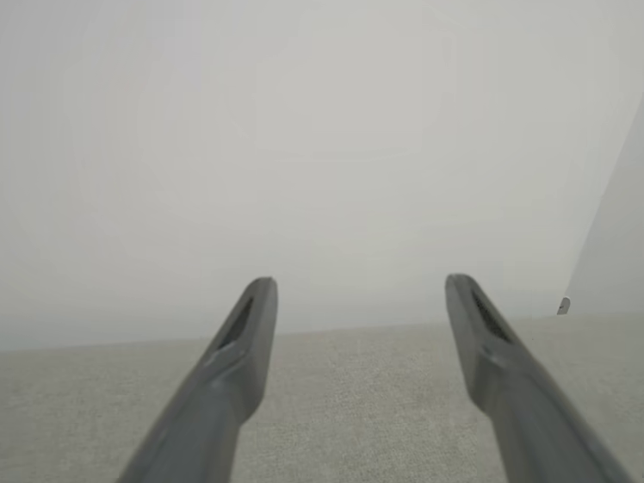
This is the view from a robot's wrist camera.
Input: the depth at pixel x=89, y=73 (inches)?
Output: around 15.3 in
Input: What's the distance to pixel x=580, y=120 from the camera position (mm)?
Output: around 556 mm
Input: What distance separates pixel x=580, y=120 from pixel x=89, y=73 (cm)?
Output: around 59.8 cm
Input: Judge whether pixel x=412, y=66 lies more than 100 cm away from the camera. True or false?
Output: false
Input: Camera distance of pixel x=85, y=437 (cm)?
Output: around 28.3 cm
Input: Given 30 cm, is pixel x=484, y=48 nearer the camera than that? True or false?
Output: false
